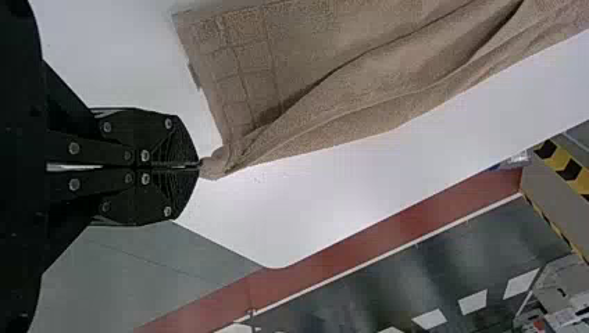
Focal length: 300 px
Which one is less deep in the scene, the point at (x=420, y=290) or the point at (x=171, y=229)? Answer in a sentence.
The point at (x=171, y=229) is closer.
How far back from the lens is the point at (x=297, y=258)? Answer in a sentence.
The depth is 0.599 m.
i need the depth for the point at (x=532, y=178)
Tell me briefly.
Approximately 2.239 m.
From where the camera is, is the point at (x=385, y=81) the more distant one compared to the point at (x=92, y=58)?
Yes.
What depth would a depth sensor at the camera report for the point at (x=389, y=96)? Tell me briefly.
Depth: 0.329 m.
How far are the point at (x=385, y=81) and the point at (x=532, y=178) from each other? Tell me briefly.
Somewhere around 2.550 m.
